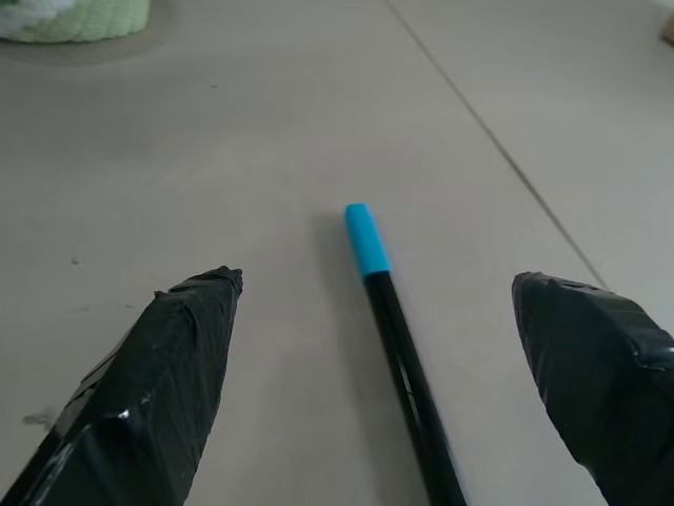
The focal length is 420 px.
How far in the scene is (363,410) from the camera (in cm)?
13.6

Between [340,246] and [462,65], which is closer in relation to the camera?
[340,246]

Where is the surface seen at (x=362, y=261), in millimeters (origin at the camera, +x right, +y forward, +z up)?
(12, 158, -3)

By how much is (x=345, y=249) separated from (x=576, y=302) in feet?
0.343

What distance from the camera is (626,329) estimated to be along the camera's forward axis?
0.064 m

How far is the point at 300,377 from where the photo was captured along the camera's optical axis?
139 mm

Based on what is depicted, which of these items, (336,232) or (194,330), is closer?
(194,330)

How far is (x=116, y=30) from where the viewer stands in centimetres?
23.2

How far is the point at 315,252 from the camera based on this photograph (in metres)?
0.170

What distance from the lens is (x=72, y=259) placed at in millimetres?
155

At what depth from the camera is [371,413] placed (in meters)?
0.136

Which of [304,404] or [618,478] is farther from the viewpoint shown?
[304,404]

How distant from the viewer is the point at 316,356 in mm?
144

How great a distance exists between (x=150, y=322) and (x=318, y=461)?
8.0 cm

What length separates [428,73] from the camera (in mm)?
250

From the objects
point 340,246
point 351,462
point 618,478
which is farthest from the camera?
point 340,246

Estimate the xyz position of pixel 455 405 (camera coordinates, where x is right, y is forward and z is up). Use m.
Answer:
(0.041, 0.139, -0.051)

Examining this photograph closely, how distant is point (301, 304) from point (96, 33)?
0.198 meters

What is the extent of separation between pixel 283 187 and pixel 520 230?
4.27 inches

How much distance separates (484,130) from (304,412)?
6.91 inches

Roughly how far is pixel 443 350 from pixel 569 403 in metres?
0.074

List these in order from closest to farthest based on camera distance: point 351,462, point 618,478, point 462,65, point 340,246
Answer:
1. point 618,478
2. point 351,462
3. point 340,246
4. point 462,65

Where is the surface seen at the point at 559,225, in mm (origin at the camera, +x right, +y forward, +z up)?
(106, 191, 13)
